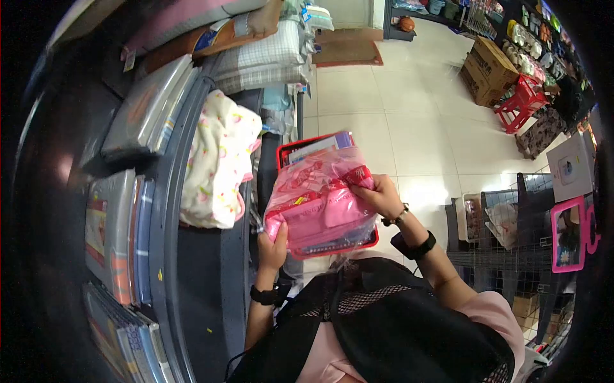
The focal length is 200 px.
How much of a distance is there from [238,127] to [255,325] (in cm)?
56.1

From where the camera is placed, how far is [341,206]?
0.35m

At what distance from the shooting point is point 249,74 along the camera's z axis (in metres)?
0.66

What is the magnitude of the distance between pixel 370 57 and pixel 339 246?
1.92 m

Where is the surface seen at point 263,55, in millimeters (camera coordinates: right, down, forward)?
(-165, -484, 578)

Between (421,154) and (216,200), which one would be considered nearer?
(216,200)

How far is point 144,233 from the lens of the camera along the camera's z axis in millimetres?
268

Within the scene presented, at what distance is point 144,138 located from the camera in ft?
0.85

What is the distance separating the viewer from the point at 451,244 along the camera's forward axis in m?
1.06

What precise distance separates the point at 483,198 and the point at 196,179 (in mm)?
1312

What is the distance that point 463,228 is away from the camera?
0.94 metres

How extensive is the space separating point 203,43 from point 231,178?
0.41 meters

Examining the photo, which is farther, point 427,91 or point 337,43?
point 337,43

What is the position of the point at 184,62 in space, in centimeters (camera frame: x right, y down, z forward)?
(-28.4, -29.0, 31.0)

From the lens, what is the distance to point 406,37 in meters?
1.60

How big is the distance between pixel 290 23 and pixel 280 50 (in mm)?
221

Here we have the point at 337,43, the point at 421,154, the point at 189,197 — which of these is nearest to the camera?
the point at 189,197

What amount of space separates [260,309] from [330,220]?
233 mm

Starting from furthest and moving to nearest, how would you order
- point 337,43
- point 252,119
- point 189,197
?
point 337,43 > point 252,119 > point 189,197

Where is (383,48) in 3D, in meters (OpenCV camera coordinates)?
(0.813, -1.556, 1.649)

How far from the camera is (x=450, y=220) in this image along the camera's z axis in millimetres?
1116

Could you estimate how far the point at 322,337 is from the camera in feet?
0.65

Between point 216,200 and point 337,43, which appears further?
point 337,43
